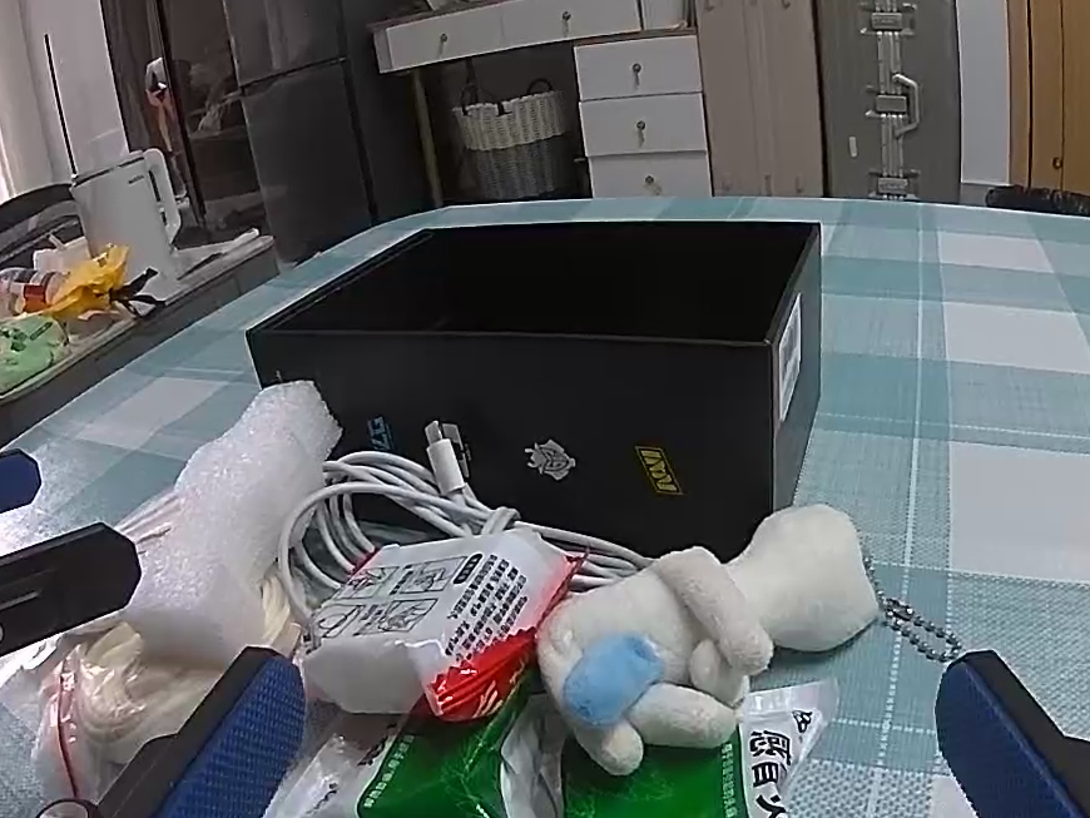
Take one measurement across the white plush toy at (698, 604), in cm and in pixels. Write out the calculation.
Actual span: about 3.6 cm
Edge pixels: (675, 551), (741, 701)
Span in pixels = sqrt((741 - 675)^2 + (701 - 551)^2) = 164 px
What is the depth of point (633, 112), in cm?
190.4
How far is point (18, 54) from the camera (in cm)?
233.9
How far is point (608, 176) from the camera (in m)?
2.026
